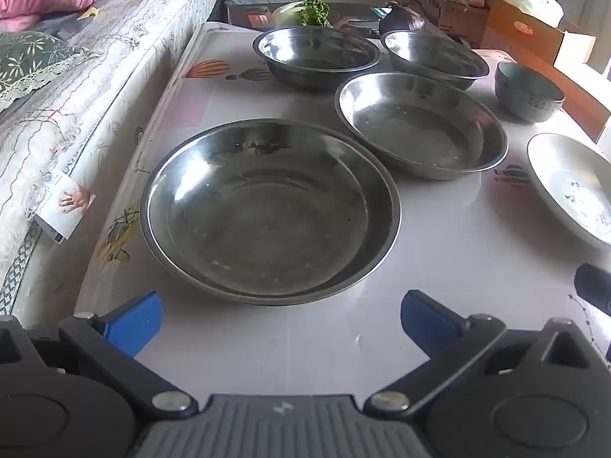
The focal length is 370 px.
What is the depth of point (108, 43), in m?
0.445
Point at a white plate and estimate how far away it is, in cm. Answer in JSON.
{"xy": [585, 192], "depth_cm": 32.5}
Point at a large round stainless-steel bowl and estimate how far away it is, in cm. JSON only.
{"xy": [265, 212], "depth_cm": 30.4}
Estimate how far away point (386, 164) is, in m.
0.344
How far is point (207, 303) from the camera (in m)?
0.248
